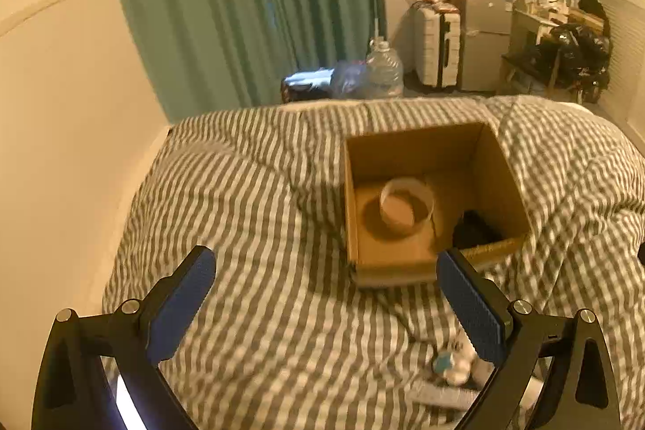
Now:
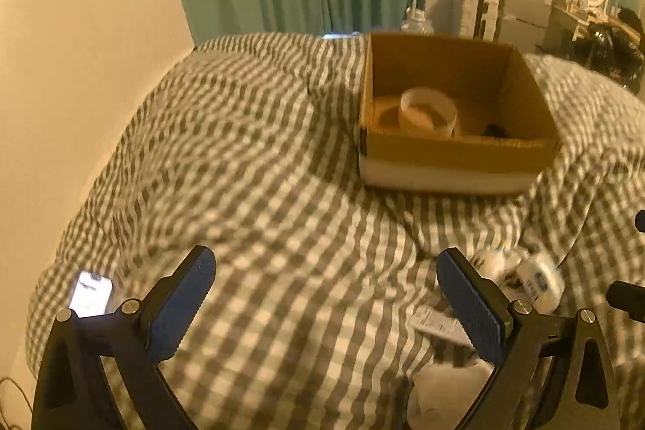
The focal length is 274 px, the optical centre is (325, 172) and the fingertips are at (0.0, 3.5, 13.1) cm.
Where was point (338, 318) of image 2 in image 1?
[354, 411]
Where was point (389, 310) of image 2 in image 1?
[390, 395]
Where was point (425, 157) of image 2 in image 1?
[407, 273]
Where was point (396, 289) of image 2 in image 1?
[394, 378]
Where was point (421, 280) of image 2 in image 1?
[414, 362]
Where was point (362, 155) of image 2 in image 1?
[353, 272]
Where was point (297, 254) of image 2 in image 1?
[314, 372]
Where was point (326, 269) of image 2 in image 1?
[338, 377]
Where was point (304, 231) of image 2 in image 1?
[316, 351]
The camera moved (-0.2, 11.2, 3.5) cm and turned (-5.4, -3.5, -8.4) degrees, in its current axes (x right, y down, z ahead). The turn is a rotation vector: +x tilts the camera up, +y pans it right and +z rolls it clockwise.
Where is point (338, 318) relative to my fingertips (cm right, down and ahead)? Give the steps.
Same point in image 1: (354, 411)
Lens distortion: too large to triangulate
Depth by eye ≈ 17.7 cm
Right of the camera ≈ 1.0 cm
Down from the camera ≈ 10.5 cm
From the fingertips = (right, down, depth) − fingertips = (1.0, 10.5, 17.7) − (0.0, 3.5, 13.1) = (1.0, 7.0, 4.6) cm
If I closed now, would that point be between the fingertips? no
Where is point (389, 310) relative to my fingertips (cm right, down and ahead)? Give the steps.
Same point in image 1: (390, 395)
Lens distortion: too large to triangulate
Depth by eye ≈ 19.0 cm
Right of the camera ≈ 4.9 cm
Down from the camera ≈ 10.8 cm
From the fingertips = (right, down, depth) − fingertips = (4.9, 10.8, 19.0) − (0.0, 3.5, 13.1) = (4.9, 7.3, 5.9) cm
If I closed now, would that point be between the fingertips? no
